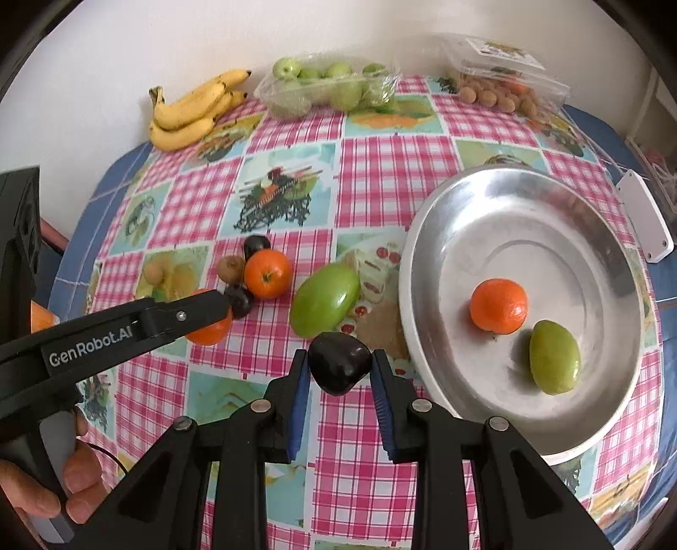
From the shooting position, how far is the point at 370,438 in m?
0.155

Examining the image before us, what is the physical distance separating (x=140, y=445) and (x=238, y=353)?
0.169 metres

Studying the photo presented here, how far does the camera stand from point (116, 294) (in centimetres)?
25.6

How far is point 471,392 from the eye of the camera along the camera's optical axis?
149 millimetres

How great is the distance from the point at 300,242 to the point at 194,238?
13.0 centimetres

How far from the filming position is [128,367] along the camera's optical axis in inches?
8.35

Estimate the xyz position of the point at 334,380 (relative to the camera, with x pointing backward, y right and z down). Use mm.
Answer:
(-105, -1, 38)

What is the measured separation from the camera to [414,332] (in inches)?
5.66

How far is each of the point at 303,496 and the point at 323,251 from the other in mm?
195

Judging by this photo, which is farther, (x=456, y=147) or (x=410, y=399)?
(x=456, y=147)

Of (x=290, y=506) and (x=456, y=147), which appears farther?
(x=456, y=147)

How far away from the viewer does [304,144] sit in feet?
0.877

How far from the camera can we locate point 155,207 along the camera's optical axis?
0.973 ft

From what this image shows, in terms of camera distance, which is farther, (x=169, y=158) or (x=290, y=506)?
(x=169, y=158)

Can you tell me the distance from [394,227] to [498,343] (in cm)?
12.4

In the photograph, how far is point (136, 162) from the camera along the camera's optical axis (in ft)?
1.310

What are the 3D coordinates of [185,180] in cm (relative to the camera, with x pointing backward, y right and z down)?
(-29.8, -21.4, -15.5)

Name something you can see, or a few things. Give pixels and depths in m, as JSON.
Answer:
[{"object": "small green fruit", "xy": [553, 358], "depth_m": 0.119}, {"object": "kiwi", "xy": [231, 269], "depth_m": 0.200}, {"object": "big green fruit", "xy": [325, 298], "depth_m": 0.164}, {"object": "dark plum", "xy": [339, 367], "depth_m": 0.104}]
